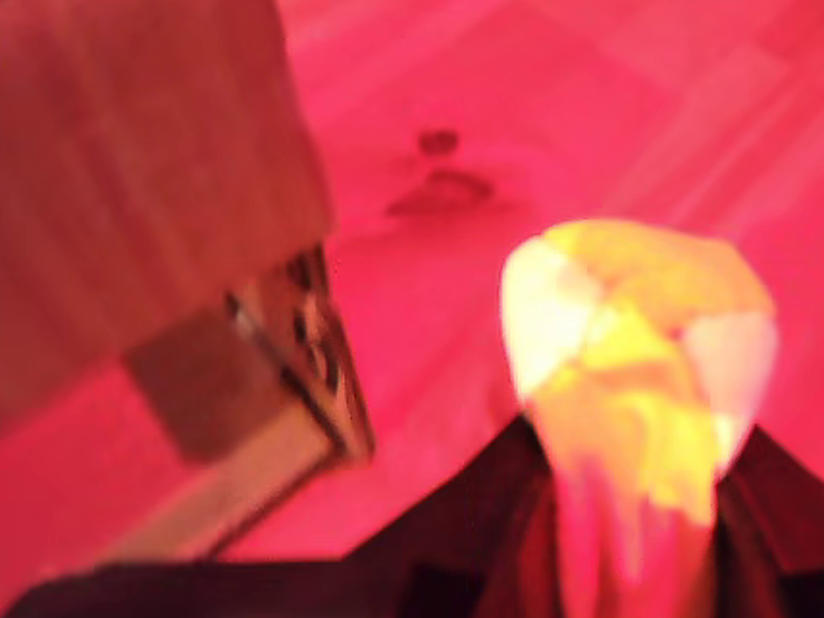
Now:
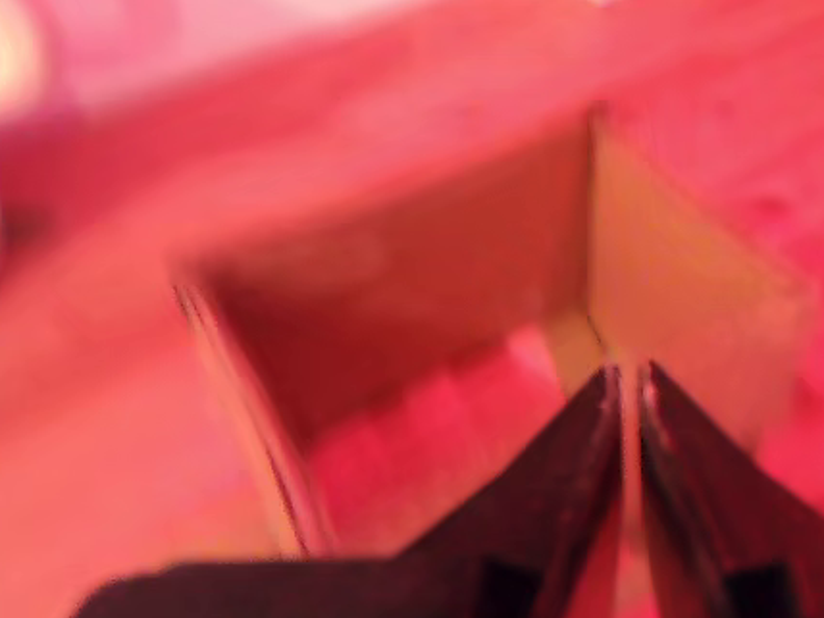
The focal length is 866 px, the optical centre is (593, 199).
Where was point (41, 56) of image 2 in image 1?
out of view
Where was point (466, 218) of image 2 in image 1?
out of view
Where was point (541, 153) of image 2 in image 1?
out of view
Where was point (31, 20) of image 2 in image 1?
out of view
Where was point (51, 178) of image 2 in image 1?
out of view
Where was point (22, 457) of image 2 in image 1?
out of view
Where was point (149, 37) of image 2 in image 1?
out of view
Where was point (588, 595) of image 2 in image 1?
on the gripper
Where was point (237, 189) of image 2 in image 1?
out of view
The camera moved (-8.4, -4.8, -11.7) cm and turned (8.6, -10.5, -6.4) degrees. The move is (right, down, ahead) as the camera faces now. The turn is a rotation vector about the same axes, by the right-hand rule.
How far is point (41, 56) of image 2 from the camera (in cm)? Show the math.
Same point in image 1: out of view, so can't triangulate
Estimated depth ≈ 39.1 cm
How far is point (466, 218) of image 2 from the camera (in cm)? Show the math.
Same point in image 1: out of view, so can't triangulate
Estimated depth ≈ 30.8 cm
